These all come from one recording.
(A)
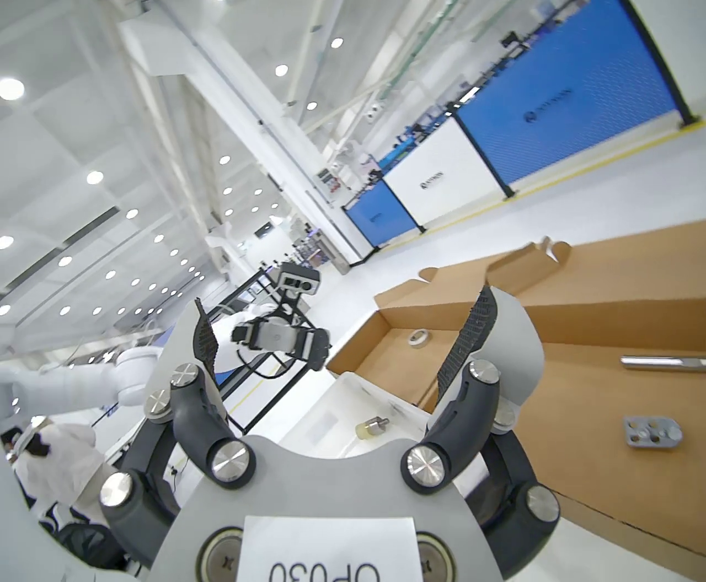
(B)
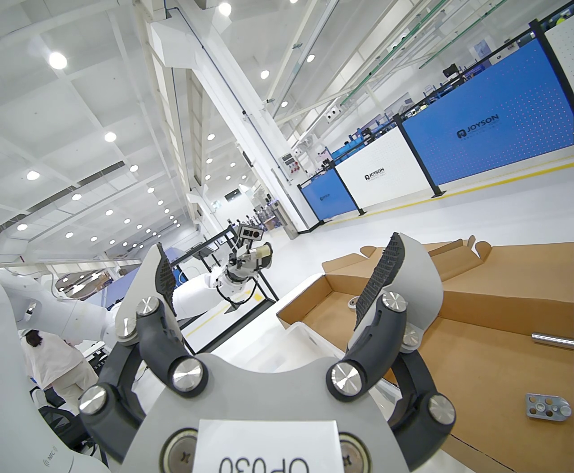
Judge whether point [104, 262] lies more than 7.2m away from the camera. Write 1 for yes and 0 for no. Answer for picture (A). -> 0
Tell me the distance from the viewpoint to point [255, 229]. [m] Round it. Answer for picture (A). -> It's about 6.1m away.
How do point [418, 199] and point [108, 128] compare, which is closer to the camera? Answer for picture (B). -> Point [418, 199] is closer.
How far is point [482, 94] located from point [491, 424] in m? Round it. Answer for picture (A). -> roughly 3.0m
